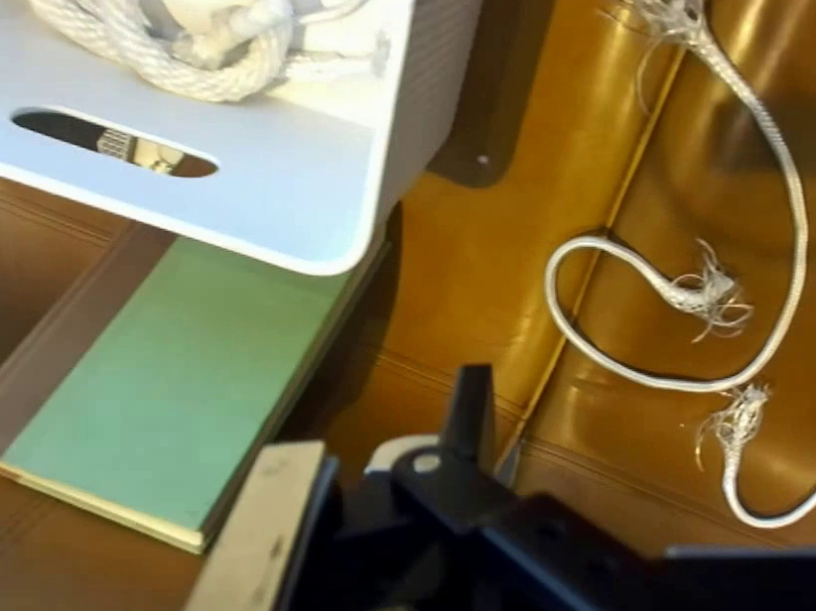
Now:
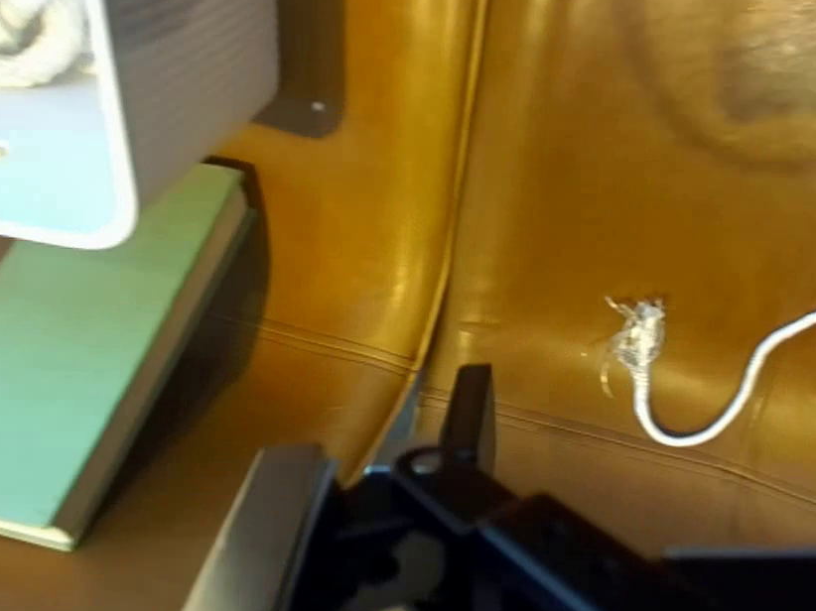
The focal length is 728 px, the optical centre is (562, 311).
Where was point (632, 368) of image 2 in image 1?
[727, 445]
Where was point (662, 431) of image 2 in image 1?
[745, 511]
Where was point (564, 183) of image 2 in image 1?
[700, 265]
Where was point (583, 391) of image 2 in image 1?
[676, 461]
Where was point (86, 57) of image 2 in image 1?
[280, 82]
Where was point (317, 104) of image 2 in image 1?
[482, 158]
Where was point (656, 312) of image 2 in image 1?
[761, 396]
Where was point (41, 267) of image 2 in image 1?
[198, 272]
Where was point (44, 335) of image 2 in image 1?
[198, 338]
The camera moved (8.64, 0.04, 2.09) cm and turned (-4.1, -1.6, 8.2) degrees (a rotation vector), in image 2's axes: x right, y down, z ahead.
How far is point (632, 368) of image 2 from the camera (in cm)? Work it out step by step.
Match in image 1: (727, 445)
Lens distortion: small
Corrected for the turn = (727, 445) rotated by (4.1, 1.6, -8.2) degrees = (761, 366)
Disparity in x = 761 - 632 = 129 px
Pixels from centre = 761 - 562 = 199 px
Depth = (focal length * move right - pixels from centre * move ahead) / disparity = (728 * 8.64 - 199 * 2.09) / 129 = (6289.92 - 415.91) / 129 = 5874.01 / 129 = 45.5 cm
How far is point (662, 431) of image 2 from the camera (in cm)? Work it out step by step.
Match in image 1: (745, 511)
Lens distortion: small
Corrected for the turn = (745, 511) rotated by (4.1, 1.6, -8.2) degrees = (787, 428)
Disparity in x = 787 - 662 = 125 px
Pixels from centre = 787 - 562 = 225 px
Depth = (focal length * move right - pixels from centre * move ahead) / disparity = (728 * 8.64 - 225 * 2.09) / 125 = (6289.92 - 470.25) / 125 = 5819.67 / 125 = 46.6 cm
